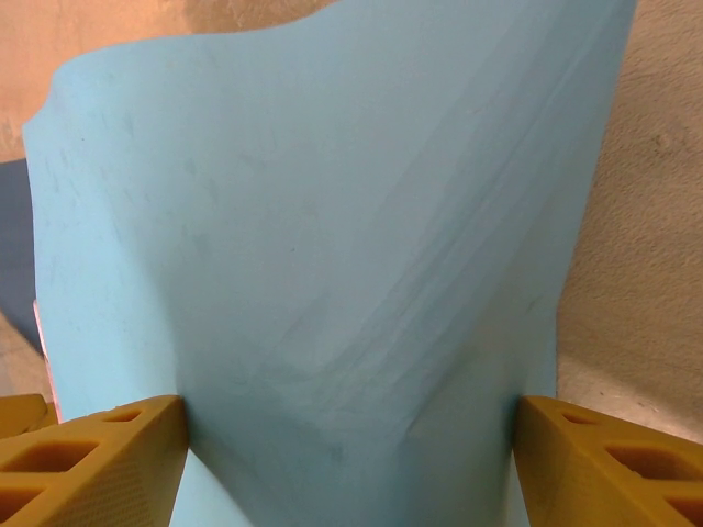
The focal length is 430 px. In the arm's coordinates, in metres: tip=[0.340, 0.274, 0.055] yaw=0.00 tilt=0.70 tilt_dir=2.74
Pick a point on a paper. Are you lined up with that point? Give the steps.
Paper: at (305, 224)
Going straight down, the gripper lands at: (352, 416)
Offset right in the image ≈ -0.010 m
Offset up in the image ≈ 0.042 m
Image right, in the arm's axes = (cos(yaw), sin(yaw)) = (cos(0.00), sin(0.00)) = (1.000, 0.000)
Image up, in the arm's axes = (-sin(yaw), cos(yaw)) = (0.000, 1.000)
Move = offset right × image right + offset up × image up = -0.010 × (1.000, 0.000) + 0.042 × (0.000, 1.000) = (-0.010, 0.042) m
Target = tip + move = (0.340, 0.274) + (-0.010, 0.042) = (0.330, 0.316) m
Distance to move = √((-0.010)² + 0.042²) = 0.043 m
Lined up (within 0.02 m)? 0.043 ≥ 0.02, so no
